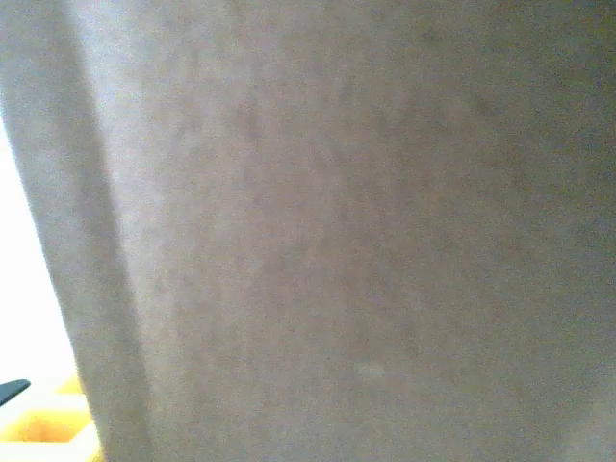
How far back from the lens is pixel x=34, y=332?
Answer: Approximately 49.1 centimetres.
